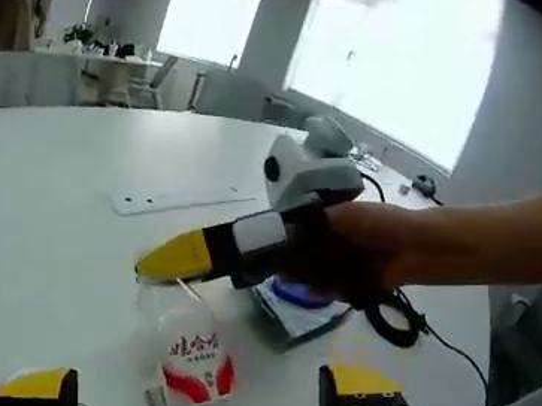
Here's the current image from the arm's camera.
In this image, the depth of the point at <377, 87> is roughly 244.6 cm.
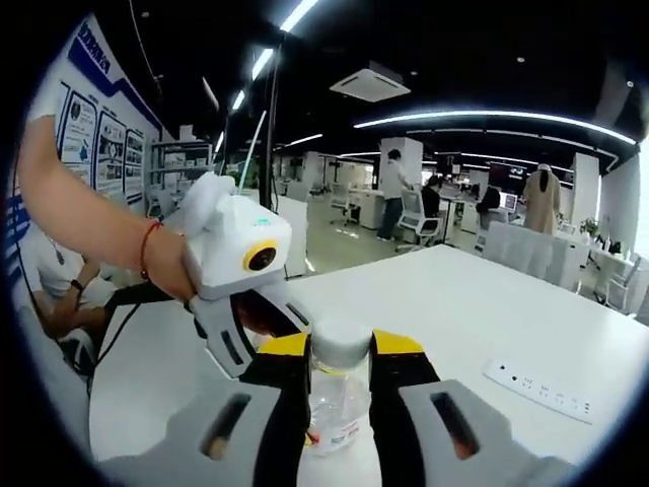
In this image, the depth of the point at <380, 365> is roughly 7.4 cm.
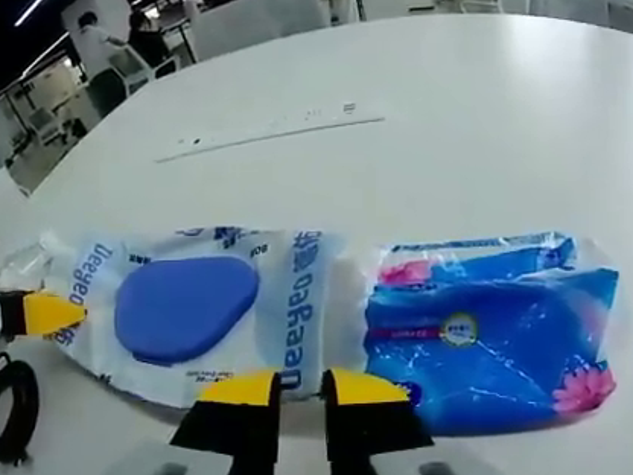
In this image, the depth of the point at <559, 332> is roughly 11.6 cm.
